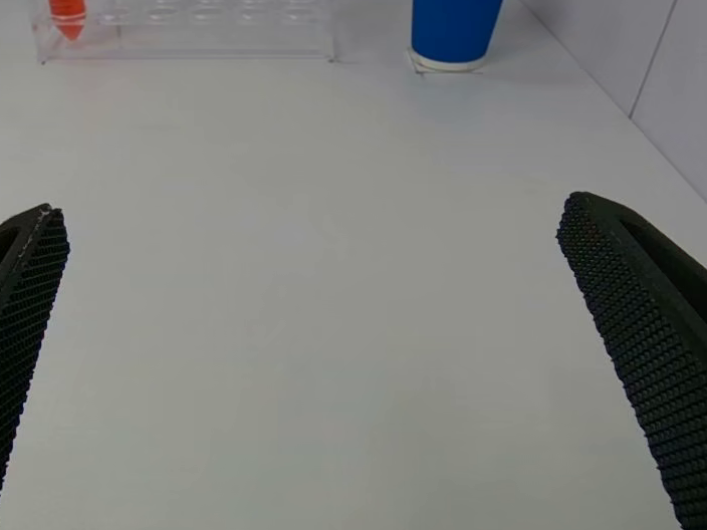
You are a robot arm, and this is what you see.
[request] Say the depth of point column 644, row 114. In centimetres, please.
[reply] 46.1
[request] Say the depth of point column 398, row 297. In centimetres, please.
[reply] 31.7
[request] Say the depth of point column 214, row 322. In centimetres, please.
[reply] 29.3
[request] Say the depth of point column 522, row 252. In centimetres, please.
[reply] 35.2
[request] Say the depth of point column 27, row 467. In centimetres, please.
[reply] 22.8
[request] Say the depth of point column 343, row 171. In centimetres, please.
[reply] 39.7
